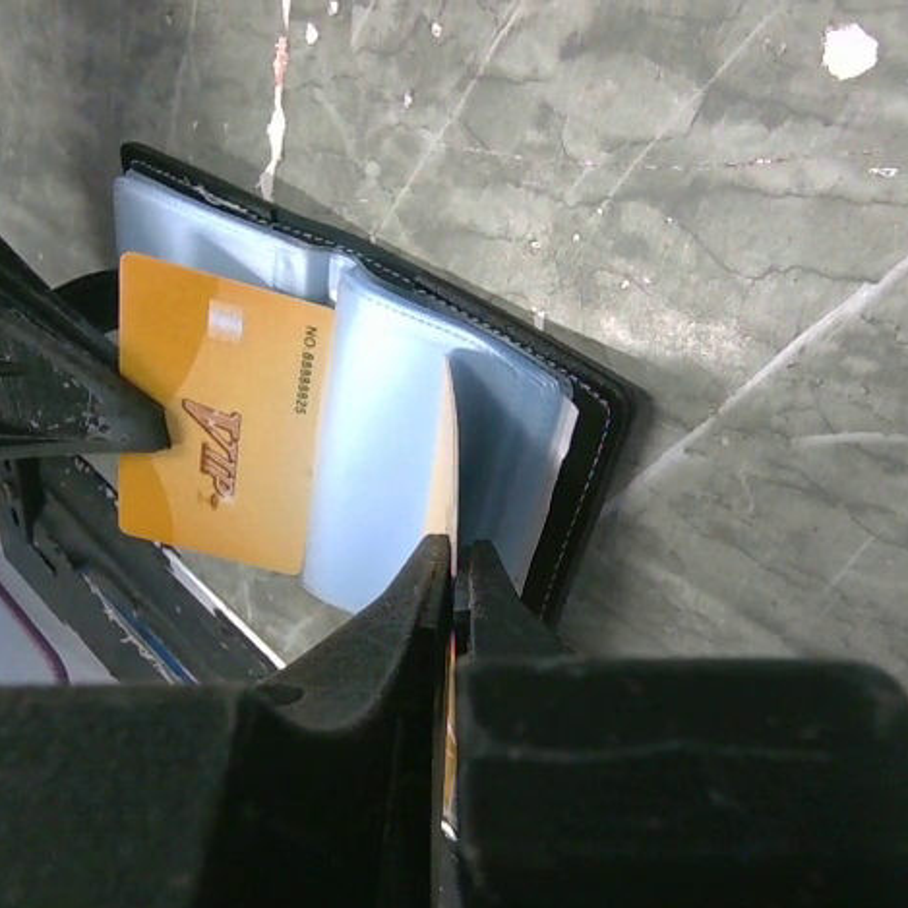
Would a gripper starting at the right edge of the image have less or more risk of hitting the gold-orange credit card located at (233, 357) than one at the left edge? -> less
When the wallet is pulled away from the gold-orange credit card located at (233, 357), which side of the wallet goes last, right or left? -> left
